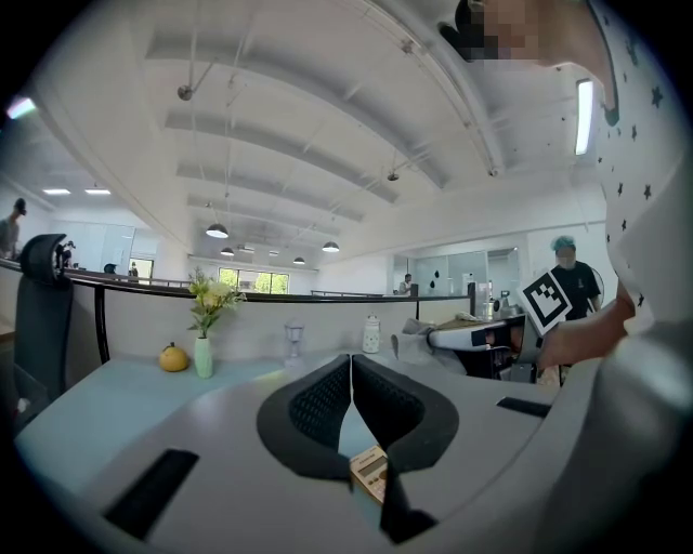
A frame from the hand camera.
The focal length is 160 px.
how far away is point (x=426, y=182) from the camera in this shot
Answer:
3.38 m.
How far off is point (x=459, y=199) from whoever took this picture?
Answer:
3.13 m.
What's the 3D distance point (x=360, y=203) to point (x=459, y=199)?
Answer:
2.69 m.
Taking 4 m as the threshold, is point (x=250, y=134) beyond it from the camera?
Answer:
Nope.
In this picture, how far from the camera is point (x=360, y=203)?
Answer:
4.63 m.
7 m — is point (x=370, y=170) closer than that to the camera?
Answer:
Yep.
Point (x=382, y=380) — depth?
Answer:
0.08 m.
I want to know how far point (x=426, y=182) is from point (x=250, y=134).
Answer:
3.86 m.
